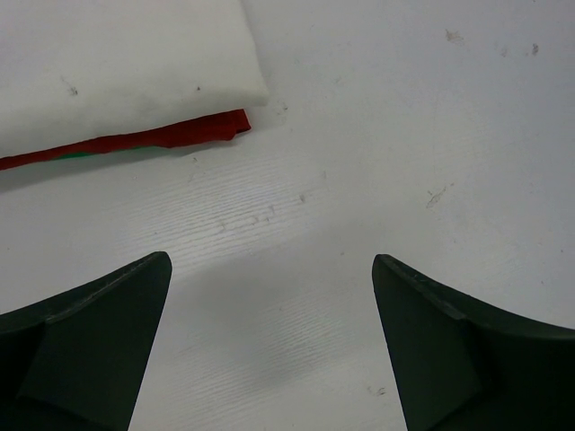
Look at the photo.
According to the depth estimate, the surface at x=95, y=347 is 9 centimeters from the camera.
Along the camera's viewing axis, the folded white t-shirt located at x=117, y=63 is 22 centimeters out.
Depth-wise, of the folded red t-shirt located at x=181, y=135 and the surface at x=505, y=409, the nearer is the surface at x=505, y=409.
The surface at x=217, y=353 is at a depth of 31 centimeters.
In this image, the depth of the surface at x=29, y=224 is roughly 29 centimeters.
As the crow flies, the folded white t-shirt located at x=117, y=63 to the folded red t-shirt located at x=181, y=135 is 7 centimeters.
